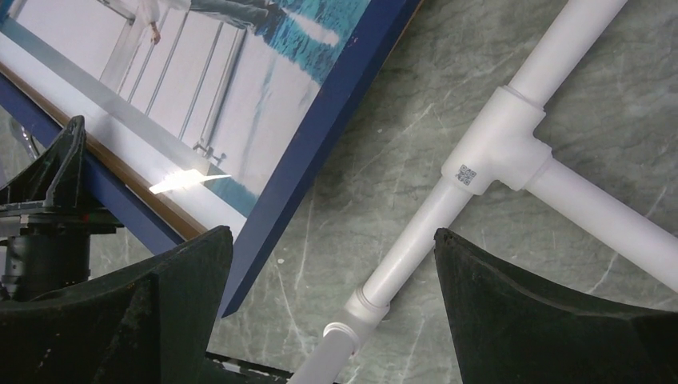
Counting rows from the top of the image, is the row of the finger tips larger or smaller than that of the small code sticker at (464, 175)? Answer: The row number is larger for the finger tips.
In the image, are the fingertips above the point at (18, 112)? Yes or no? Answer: No.
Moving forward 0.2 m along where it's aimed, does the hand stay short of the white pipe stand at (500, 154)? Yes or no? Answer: No
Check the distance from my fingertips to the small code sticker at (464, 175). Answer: approx 0.117 m
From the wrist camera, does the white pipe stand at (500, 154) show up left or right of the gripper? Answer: Going by the photo, right.
